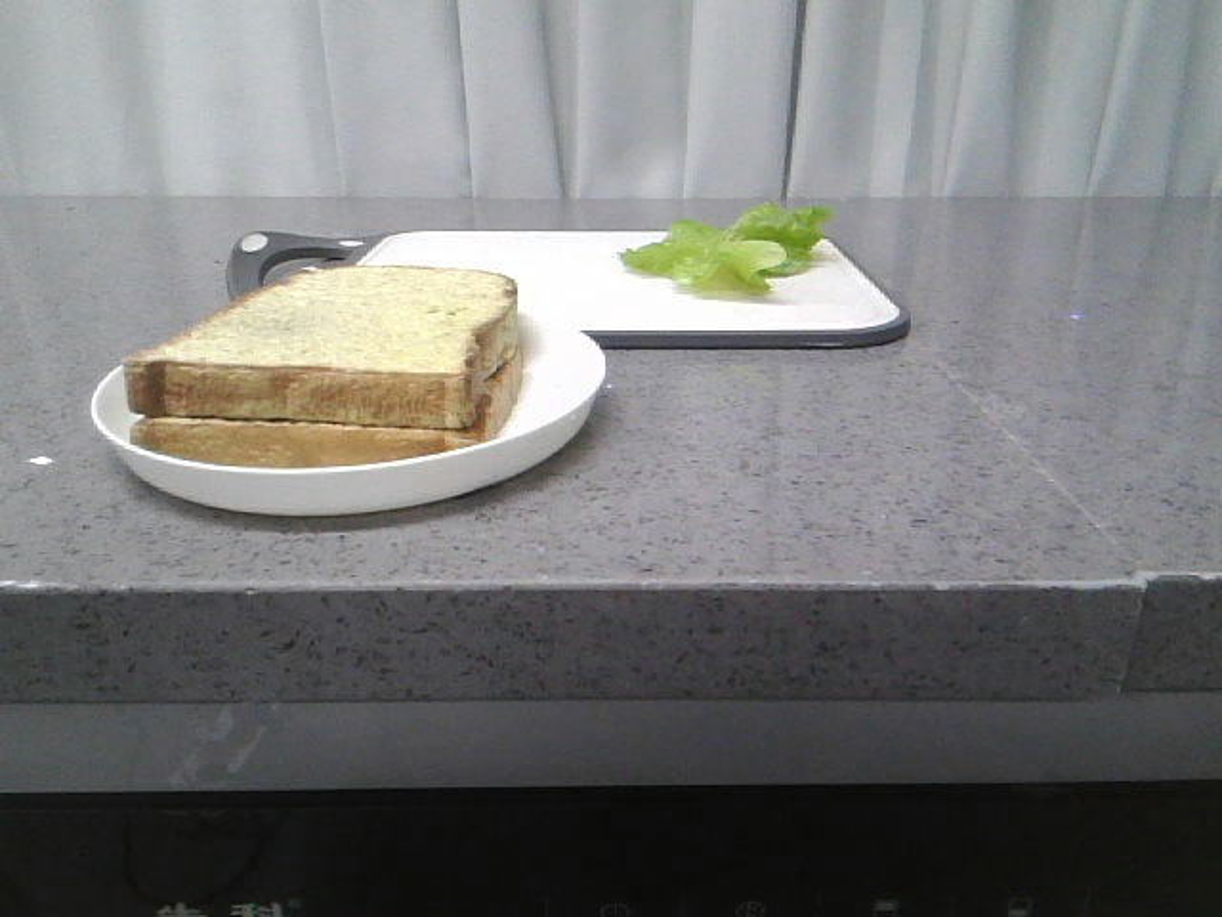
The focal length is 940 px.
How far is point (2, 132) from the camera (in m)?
0.824
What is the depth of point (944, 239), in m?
0.864
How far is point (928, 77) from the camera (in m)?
0.836
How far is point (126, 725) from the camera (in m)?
0.298
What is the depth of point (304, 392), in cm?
30.2
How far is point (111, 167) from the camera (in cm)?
83.6
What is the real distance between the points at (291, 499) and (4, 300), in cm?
78.5
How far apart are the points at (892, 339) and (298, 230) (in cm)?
61.8
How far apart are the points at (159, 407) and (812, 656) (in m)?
0.223
